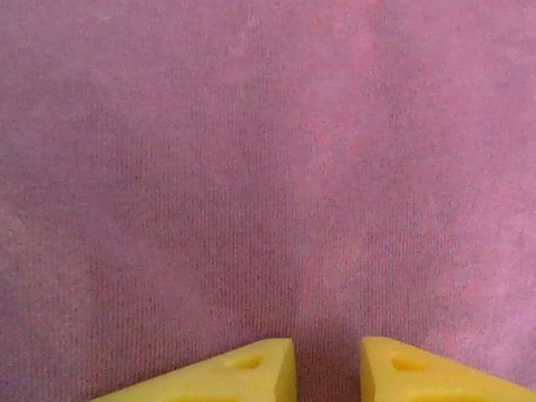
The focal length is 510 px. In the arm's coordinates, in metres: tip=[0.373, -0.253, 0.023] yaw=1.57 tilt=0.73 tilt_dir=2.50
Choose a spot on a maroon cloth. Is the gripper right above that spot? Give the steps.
Maroon cloth: pixel (225, 105)
Spot straight below the gripper: (316, 362)
Offset right in the image ~ -0.019 m
Offset up in the image ~ 0.047 m
Image right, in the arm's axes = (cos(yaw), sin(yaw)) = (cos(1.57), sin(1.57)) = (0.001, 1.000)
Image up, in the arm's axes = (-sin(yaw), cos(yaw)) = (-1.000, 0.001)
Move = offset right * image right + offset up * image up = -0.019 * (0.001, 1.000) + 0.047 * (-1.000, 0.001) = (-0.047, -0.019) m
New position = tip + move = (0.373, -0.253) + (-0.047, -0.019) = (0.326, -0.272) m
Length of the move = sqrt((-0.047)**2 + (-0.019)**2) = 0.051 m
Lined up (within 0.02 m)? 0.051 >= 0.02, so no
